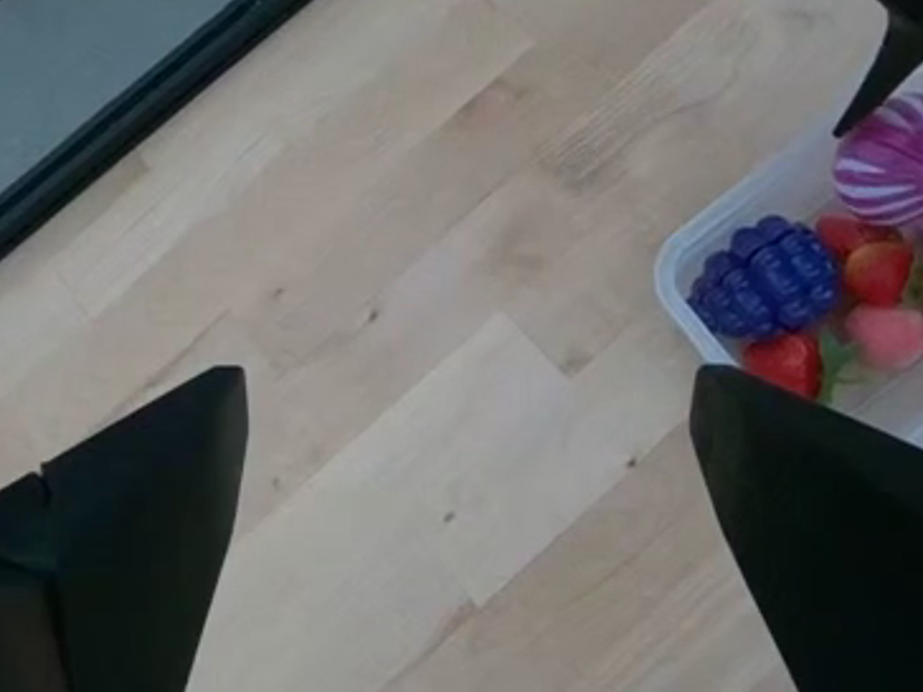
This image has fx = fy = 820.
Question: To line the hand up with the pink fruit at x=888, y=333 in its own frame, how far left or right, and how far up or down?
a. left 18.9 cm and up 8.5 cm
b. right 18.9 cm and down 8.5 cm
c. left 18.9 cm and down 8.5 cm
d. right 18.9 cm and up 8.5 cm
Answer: b

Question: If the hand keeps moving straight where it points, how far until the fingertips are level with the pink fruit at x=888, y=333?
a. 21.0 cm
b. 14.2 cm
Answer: a

